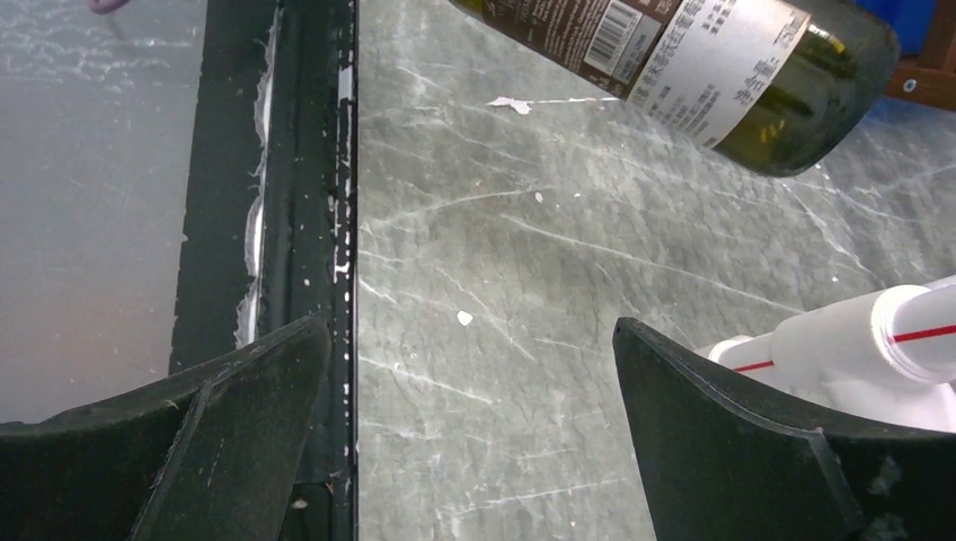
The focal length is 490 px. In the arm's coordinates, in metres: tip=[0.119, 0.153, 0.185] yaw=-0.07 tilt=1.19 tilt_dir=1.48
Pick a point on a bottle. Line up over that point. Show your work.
Bottle: pixel (758, 73)
Spot straight below the gripper: (467, 384)
Offset right in the image ≈ 0.112 m
Offset up in the image ≈ 0.102 m
Image right, in the arm's axes = (cos(yaw), sin(yaw)) = (cos(-0.07), sin(-0.07)) = (0.998, -0.070)
Image up, in the arm's axes = (-sin(yaw), cos(yaw)) = (0.070, 0.998)
Move = offset right × image right + offset up × image up = 0.112 × (0.998, -0.070) + 0.102 × (0.070, 0.998) = (0.119, 0.094) m
New position = tip + move = (0.119, 0.153) + (0.119, 0.094) = (0.238, 0.247) m
Length of the move = √(0.119² + 0.094²) = 0.152 m
Lined up already (within 0.02 m)? 0.152 ≥ 0.02, so no
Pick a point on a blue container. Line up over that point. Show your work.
Blue container: pixel (911, 25)
Spot straight below the gripper: (467, 384)
Offset right in the image ≈ 0.310 m
Offset up in the image ≈ 0.242 m
Image right, in the arm's axes = (cos(yaw), sin(yaw)) = (cos(-0.07), sin(-0.07)) = (0.998, -0.070)
Image up, in the arm's axes = (-sin(yaw), cos(yaw)) = (0.070, 0.998)
Move = offset right × image right + offset up × image up = 0.310 × (0.998, -0.070) + 0.242 × (0.070, 0.998) = (0.326, 0.220) m
New position = tip + move = (0.119, 0.153) + (0.326, 0.220) = (0.445, 0.373) m
Length of the move = √(0.326² + 0.220²) = 0.393 m
Lined up already (within 0.02 m)? 0.393 ≥ 0.02, so no
